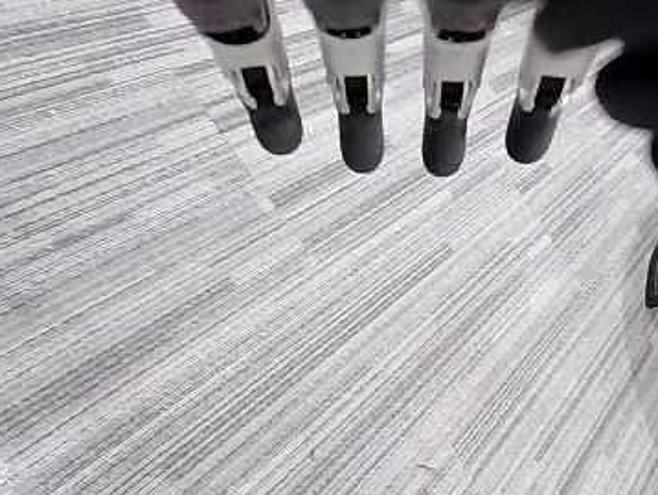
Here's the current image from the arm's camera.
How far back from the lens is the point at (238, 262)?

Around 26.0 in.

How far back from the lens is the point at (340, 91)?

Around 6.0 in.

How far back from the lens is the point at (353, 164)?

Around 7.3 in.

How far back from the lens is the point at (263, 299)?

Around 25.9 in.

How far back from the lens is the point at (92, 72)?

Around 26.5 in.

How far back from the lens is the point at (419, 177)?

Around 34.0 in.

